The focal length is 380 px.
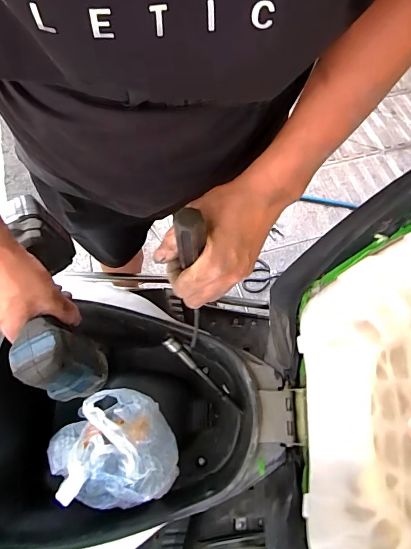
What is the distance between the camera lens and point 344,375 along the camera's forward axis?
461 mm

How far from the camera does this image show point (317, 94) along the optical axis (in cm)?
31.0

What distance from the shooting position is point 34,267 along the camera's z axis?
1.314ft

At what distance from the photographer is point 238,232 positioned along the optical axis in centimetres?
32.6

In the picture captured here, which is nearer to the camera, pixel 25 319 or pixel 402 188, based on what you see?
pixel 402 188

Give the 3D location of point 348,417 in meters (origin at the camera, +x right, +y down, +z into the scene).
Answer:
(0.171, 0.171, 0.451)

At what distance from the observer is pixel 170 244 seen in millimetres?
352

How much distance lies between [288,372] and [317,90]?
371 millimetres

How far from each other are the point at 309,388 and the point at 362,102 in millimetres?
340

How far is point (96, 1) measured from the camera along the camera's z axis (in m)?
0.15

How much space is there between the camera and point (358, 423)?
17.40 inches

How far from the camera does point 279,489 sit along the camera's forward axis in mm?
473

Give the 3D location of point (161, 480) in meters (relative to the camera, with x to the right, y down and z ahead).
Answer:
(-0.064, 0.296, 0.545)

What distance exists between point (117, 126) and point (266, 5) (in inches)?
5.54

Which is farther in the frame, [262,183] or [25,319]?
[25,319]

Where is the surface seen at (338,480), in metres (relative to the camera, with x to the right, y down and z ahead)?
(0.151, 0.233, 0.426)

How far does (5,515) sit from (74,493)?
0.09 m

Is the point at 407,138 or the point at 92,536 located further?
the point at 407,138

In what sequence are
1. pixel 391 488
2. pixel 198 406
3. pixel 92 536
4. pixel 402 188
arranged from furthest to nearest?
pixel 198 406
pixel 92 536
pixel 391 488
pixel 402 188

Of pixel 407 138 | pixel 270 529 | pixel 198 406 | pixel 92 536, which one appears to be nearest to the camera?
pixel 270 529

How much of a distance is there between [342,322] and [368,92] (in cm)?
23.1

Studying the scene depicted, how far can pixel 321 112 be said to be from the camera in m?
0.30

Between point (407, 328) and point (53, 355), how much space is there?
337 millimetres
